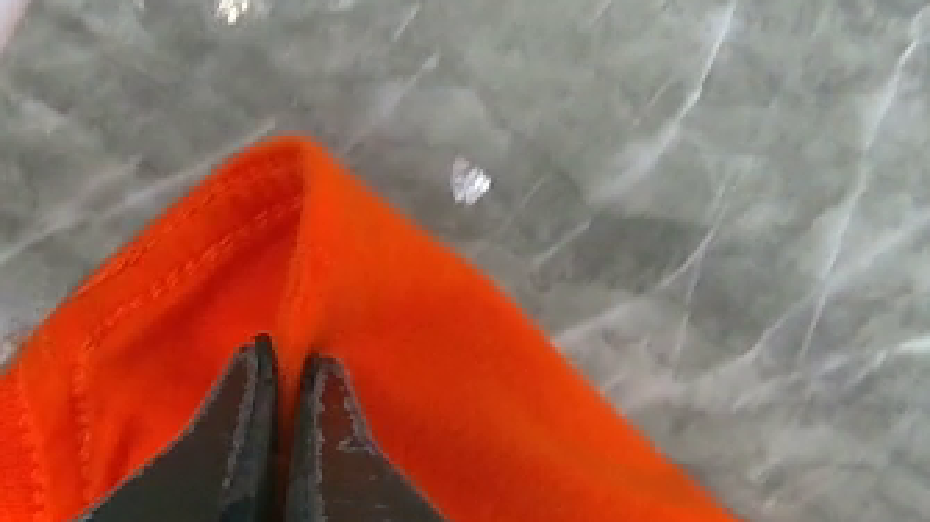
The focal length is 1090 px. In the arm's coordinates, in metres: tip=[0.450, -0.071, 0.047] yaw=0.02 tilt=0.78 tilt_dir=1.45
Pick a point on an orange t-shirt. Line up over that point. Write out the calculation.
Orange t-shirt: pixel (401, 329)
Going straight down, the gripper lands at: (283, 344)
Gap right in the image ≈ 0.018 m
Gap up in the image ≈ 0.004 m
Image right, in the arm's axes = (cos(yaw), sin(yaw)) = (cos(0.02), sin(0.02)) = (1.000, 0.020)
Image up, in the arm's axes = (-sin(yaw), cos(yaw)) = (-0.020, 1.000)
Move = gap right × image right + gap up × image up = 0.018 × (1.000, 0.020) + 0.004 × (-0.020, 1.000) = (0.018, 0.004) m
Goal = tip + move = (0.450, -0.071) + (0.018, 0.004) = (0.468, -0.067) m
Distance to move = √(0.018² + 0.004²) = 0.018 m
Lined up before moving (within 0.02 m)? 0.018 < 0.02, so yes
